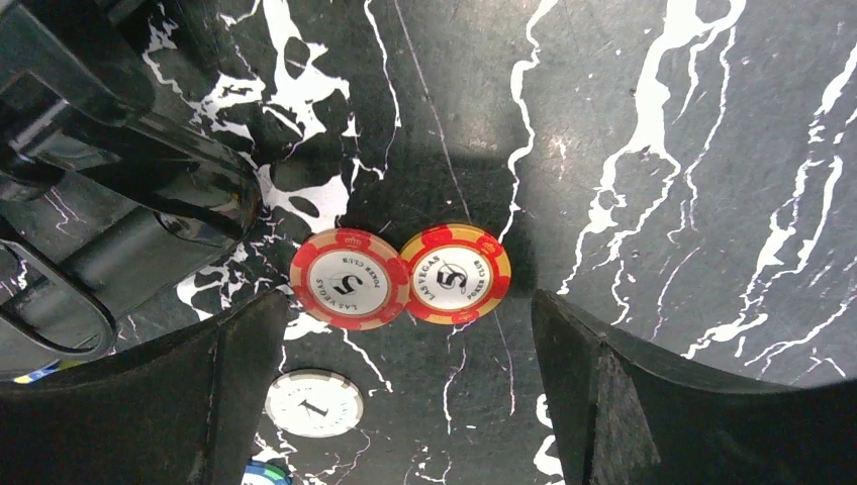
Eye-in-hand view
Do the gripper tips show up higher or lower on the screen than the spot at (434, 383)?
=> higher
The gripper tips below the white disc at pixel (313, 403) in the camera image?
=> no
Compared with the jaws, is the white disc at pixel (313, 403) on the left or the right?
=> left
